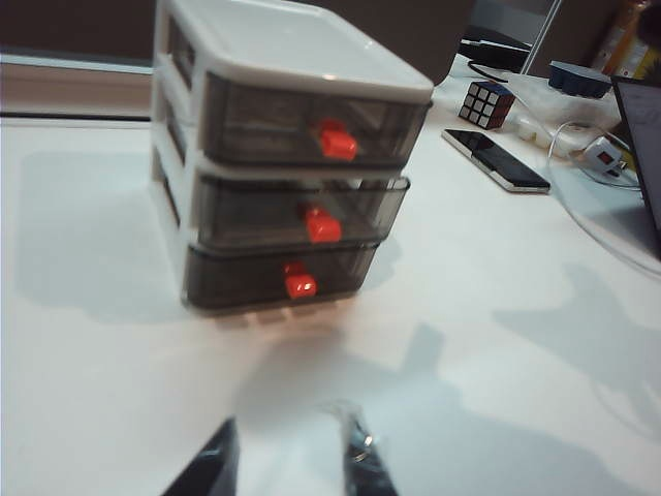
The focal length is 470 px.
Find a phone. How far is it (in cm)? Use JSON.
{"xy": [495, 161], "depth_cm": 64.8}
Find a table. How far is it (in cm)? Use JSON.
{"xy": [495, 340], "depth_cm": 35.6}
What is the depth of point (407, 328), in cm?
34.2
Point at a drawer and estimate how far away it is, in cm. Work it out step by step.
Pixel: (279, 165)
Edge pixels: (308, 166), (318, 94)
Size in the image = √((318 − 308)² + (166 − 94)²) = 73 px
Real size ≈ 3.8 cm
Distance from the camera = focal length × real size / size in the image = 470 × 3.8 / 73 = 24.5 cm
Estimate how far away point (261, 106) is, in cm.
23.0
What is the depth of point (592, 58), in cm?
99.1
